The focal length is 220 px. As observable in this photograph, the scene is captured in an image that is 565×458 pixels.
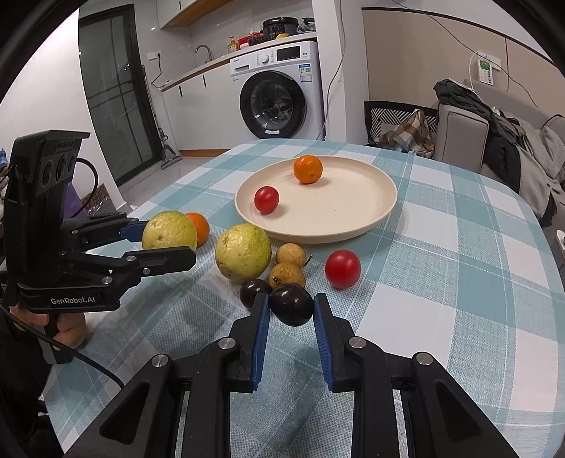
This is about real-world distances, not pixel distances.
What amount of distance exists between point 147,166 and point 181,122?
60.8cm

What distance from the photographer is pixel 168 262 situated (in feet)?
0.47

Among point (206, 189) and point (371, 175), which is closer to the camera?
point (371, 175)

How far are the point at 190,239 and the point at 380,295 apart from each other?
6.21 inches

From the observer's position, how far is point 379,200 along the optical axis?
25.7 centimetres

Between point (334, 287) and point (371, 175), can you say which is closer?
point (334, 287)

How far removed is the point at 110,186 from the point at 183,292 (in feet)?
5.26

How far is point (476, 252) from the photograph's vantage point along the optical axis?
17.4cm

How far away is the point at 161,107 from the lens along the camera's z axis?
1886 mm

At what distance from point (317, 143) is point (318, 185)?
0.720 feet

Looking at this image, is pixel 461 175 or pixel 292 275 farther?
pixel 461 175

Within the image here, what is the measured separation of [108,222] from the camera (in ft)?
0.54

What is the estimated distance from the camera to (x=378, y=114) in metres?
1.34

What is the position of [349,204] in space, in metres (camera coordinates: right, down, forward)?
(0.082, -0.031, 0.264)

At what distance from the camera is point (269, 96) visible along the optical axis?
1.35 meters

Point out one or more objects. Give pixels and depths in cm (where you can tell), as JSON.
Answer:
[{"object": "white washing machine", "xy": [280, 94], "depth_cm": 137.5}, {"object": "dark glass door", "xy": [116, 97]}, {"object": "dark plum", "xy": [291, 304], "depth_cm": 11.1}]

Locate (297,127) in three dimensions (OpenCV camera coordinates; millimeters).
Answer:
(83, -591, 1196)

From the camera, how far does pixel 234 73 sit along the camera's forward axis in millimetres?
1197
